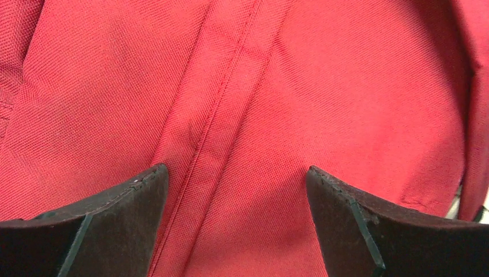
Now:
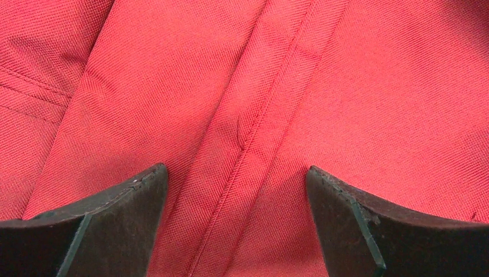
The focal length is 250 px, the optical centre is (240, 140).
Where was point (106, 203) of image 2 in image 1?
on the gripper
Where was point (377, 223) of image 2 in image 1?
on the gripper
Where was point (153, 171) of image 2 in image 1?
on the gripper
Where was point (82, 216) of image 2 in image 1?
on the gripper
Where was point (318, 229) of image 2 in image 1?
on the gripper
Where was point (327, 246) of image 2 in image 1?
on the gripper
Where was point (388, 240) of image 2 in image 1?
on the gripper
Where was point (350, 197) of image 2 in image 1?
on the gripper
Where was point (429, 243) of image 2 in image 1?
on the gripper
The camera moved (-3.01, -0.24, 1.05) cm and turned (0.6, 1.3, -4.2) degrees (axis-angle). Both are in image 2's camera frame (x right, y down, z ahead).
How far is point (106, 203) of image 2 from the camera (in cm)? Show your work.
Same point in image 1: it moves with the camera, so can't triangulate
Estimated depth ≈ 8.6 cm
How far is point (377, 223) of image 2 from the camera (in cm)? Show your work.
Same point in image 1: it moves with the camera, so can't triangulate
Estimated depth ≈ 7.3 cm
